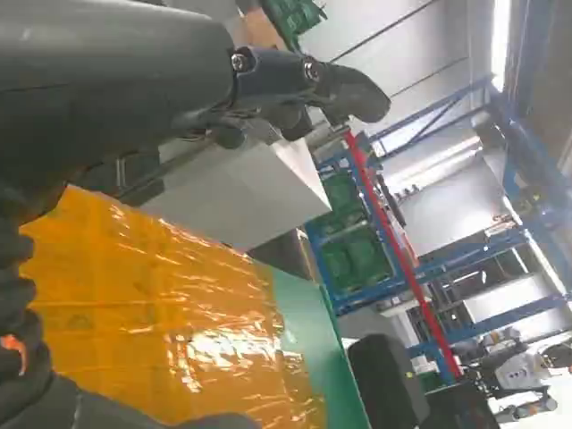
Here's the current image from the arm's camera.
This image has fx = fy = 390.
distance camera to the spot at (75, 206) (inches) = 13.6
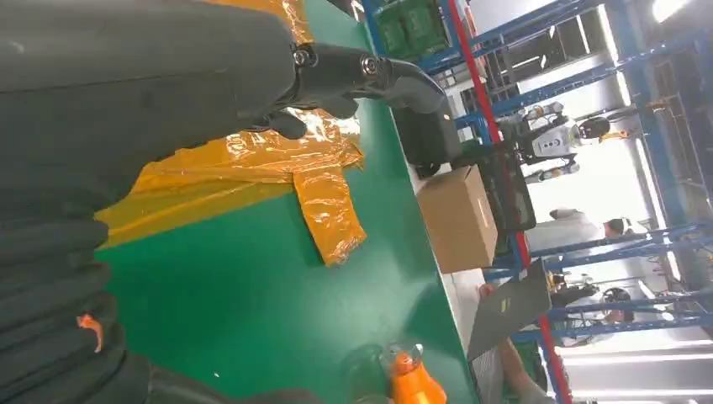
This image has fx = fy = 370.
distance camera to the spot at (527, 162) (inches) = 142.6
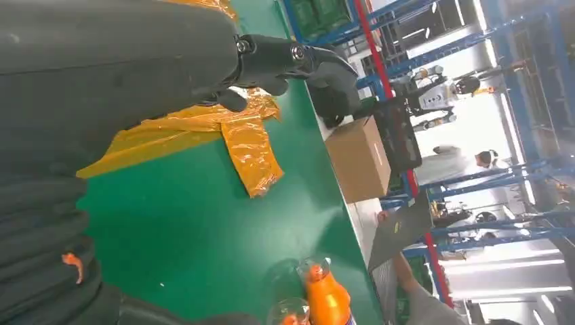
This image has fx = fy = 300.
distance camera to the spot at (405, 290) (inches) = 50.6
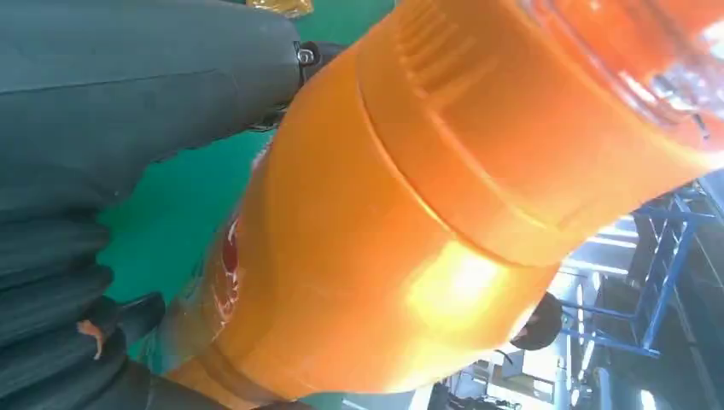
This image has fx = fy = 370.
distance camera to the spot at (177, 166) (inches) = 15.1
